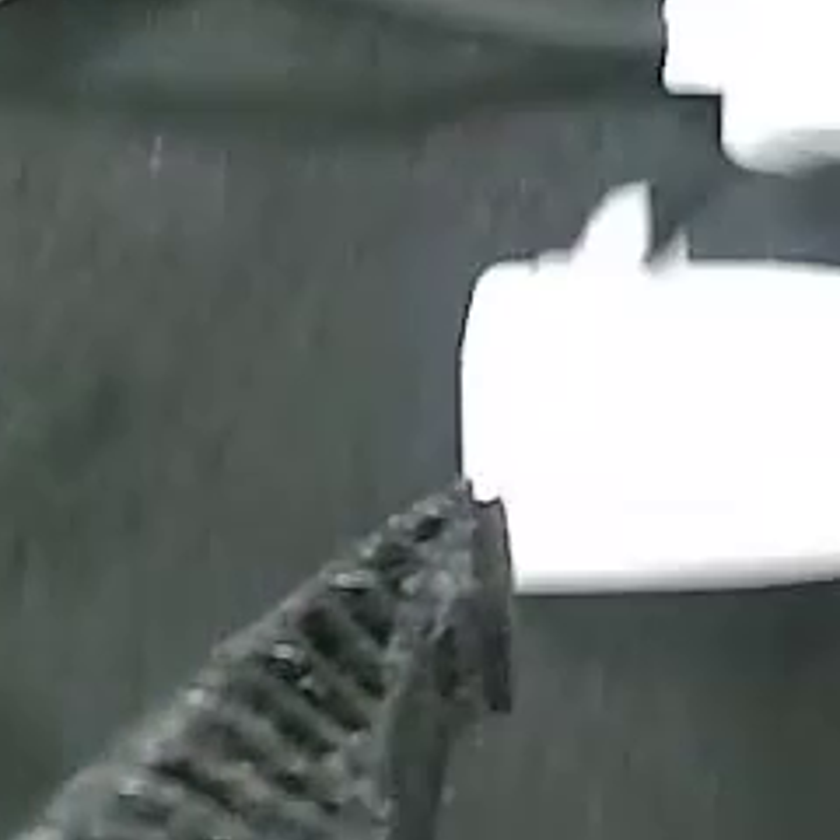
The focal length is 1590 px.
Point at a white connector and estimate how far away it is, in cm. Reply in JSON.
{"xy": [684, 425], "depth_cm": 16.1}
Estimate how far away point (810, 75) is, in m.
0.179
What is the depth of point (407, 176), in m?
0.184
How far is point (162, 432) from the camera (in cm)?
17.3
